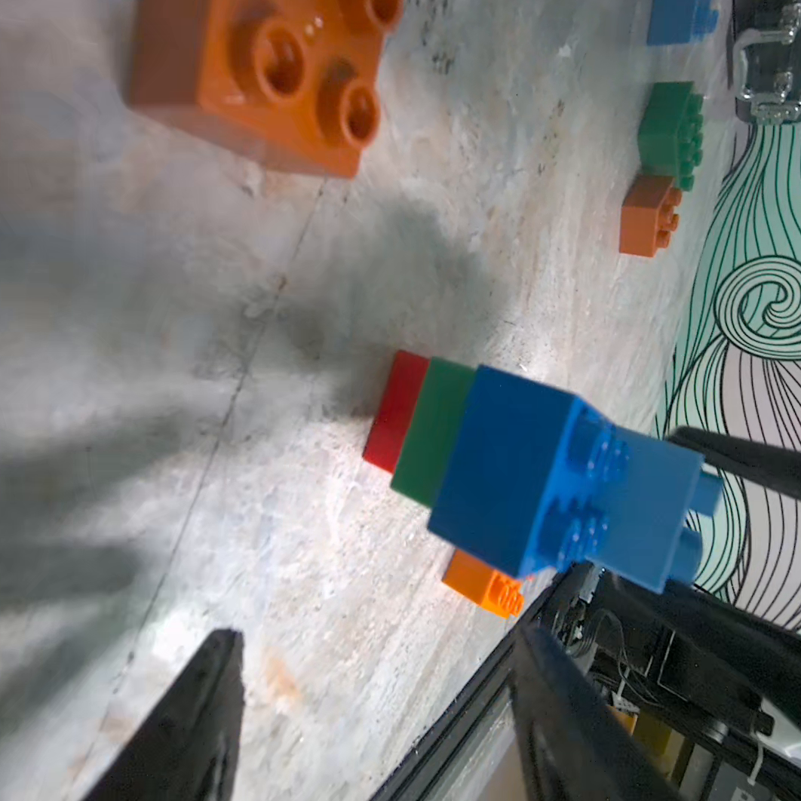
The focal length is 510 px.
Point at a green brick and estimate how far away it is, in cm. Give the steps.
Location: (429, 442)
Opposite edges: (411, 498), (455, 363)
Size in pixels = √((455 - 411)² + (498 - 363)²) = 142 px
True size ≈ 3.2 cm
Depth = focal length · true size / size in pixels = 510 · 3.2 / 142 = 11.5 cm
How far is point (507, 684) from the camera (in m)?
0.345
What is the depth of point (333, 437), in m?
0.134
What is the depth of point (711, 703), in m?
0.364
